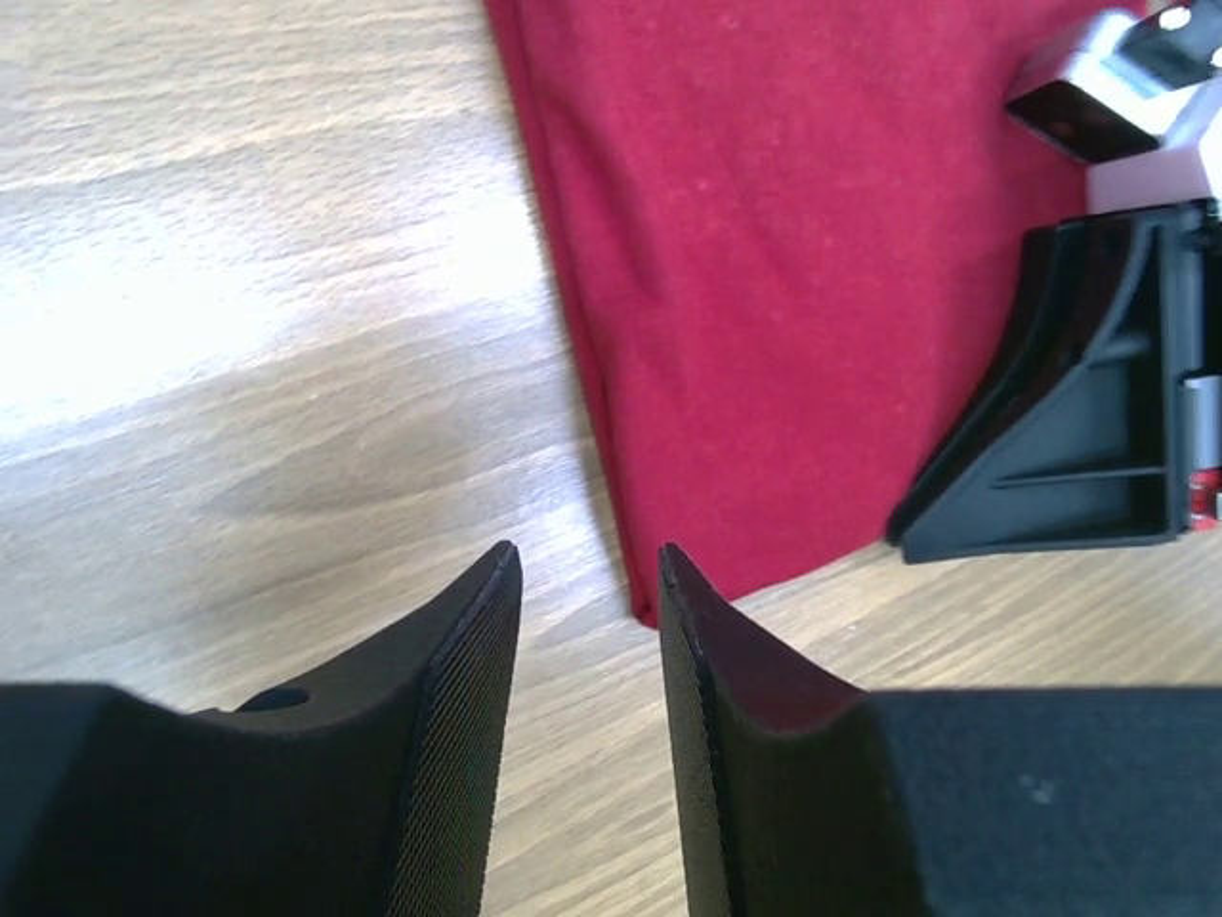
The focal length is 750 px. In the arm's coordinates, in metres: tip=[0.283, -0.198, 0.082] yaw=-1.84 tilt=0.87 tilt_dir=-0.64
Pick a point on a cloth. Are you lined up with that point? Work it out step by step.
Cloth: pixel (791, 191)
Spot straight below the gripper: (497, 516)
Offset right in the picture: about 0.090 m
Offset up in the picture: about 0.095 m
Picture right, in the arm's axes = (cos(yaw), sin(yaw)) = (cos(-1.84), sin(-1.84)) = (-0.266, -0.964)
Picture up, in the arm's axes = (-sin(yaw), cos(yaw)) = (0.964, -0.266)
Move = offset right * picture right + offset up * picture up = 0.090 * (-0.266, -0.964) + 0.095 * (0.964, -0.266) = (0.068, -0.112) m
Goal = tip + move = (0.283, -0.198) + (0.068, -0.112) = (0.351, -0.310) m
Distance to move = sqrt(0.068^2 + (-0.112)^2) = 0.131 m
Lined up (within 0.02 m)? 0.131 >= 0.02, so no
